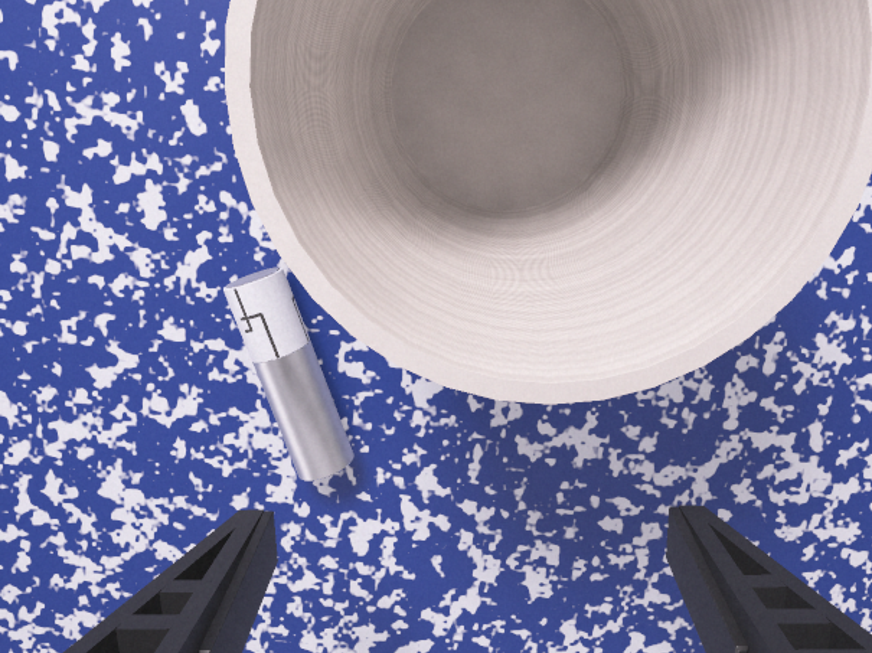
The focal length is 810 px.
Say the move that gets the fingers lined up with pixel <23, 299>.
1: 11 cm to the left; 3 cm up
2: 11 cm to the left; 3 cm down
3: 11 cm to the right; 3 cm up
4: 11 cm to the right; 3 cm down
1: 11 cm to the left; 3 cm up
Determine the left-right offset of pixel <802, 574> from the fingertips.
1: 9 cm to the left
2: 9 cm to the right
2: 9 cm to the right
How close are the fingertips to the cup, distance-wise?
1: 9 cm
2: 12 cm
1: 9 cm
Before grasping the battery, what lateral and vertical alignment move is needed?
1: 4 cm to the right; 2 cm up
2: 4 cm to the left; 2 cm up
2: 4 cm to the left; 2 cm up
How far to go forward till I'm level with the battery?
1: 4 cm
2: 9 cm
1: 4 cm
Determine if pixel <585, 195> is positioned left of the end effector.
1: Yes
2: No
2: No
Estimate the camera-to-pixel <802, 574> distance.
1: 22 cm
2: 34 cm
1: 22 cm
